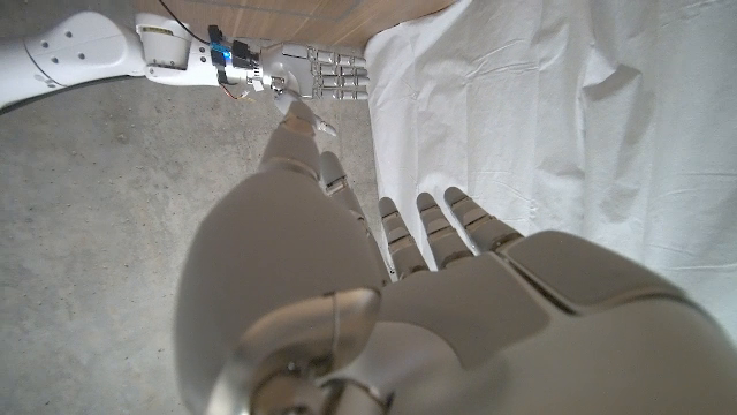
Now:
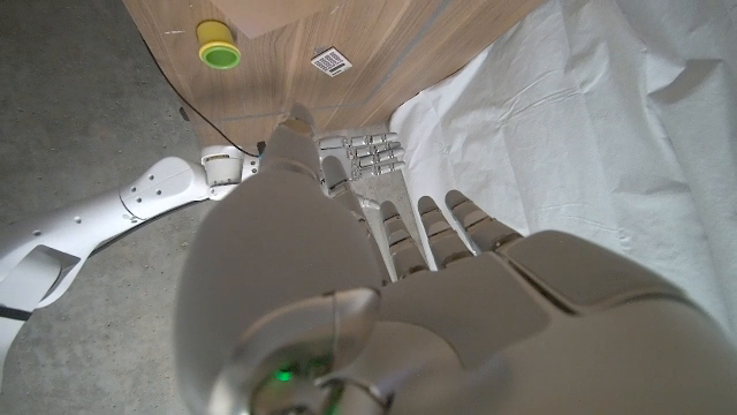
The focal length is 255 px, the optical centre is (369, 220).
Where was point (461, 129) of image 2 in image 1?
[431, 77]
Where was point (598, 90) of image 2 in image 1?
[550, 71]
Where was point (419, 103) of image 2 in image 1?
[397, 36]
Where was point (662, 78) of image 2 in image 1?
[596, 76]
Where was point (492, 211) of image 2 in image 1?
[442, 166]
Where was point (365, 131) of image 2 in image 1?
[336, 50]
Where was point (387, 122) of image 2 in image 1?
[362, 48]
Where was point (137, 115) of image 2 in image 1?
out of view
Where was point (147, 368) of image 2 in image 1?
[82, 257]
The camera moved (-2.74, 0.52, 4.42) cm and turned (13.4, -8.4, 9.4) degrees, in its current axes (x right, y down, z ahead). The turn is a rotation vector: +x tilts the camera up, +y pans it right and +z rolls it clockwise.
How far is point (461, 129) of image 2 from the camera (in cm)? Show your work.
Same point in image 1: (431, 77)
Lens distortion: small, but non-square pixels can throw off triangulation
Estimated depth ≈ 81.7 cm
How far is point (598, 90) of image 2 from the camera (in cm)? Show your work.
Same point in image 1: (550, 71)
Lens distortion: small, but non-square pixels can throw off triangulation
Estimated depth ≈ 51.6 cm
